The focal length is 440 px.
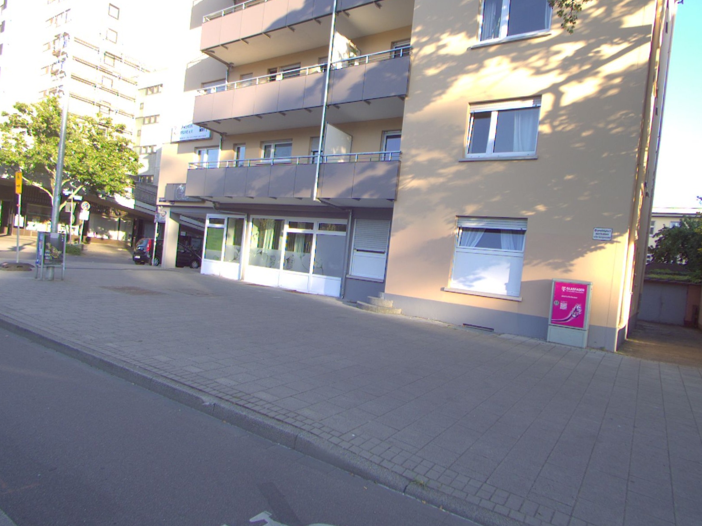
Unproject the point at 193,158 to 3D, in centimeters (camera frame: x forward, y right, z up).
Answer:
(1994, -701, 449)

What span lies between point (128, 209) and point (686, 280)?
41883mm

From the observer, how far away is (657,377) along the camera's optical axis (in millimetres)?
7056

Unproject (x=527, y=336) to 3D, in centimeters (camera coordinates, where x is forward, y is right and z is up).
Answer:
(990, 403, -163)

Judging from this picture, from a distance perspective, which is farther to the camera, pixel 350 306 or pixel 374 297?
pixel 374 297

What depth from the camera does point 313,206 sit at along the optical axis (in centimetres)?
1572

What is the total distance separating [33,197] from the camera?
42.6 meters

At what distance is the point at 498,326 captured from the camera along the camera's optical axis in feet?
33.8

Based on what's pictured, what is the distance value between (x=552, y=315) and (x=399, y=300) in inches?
156

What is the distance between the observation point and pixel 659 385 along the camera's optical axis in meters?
6.54

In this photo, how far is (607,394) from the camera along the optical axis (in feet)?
19.2

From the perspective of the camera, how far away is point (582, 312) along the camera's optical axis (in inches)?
353

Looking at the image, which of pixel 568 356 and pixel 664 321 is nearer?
pixel 568 356

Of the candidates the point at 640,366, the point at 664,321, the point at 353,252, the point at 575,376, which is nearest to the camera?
the point at 575,376

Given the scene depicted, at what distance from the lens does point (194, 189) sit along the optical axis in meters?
17.1

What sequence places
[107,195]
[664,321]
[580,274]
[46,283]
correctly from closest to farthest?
[580,274], [46,283], [664,321], [107,195]

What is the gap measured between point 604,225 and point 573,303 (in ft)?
5.62

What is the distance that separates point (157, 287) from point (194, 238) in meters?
41.9

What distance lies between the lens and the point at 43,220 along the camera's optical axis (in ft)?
160

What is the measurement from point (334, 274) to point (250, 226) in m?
4.69

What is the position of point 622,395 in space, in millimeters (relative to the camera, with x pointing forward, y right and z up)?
(5867, 3708, -1740)

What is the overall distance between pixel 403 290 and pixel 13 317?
8278 millimetres

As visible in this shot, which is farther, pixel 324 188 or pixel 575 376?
pixel 324 188
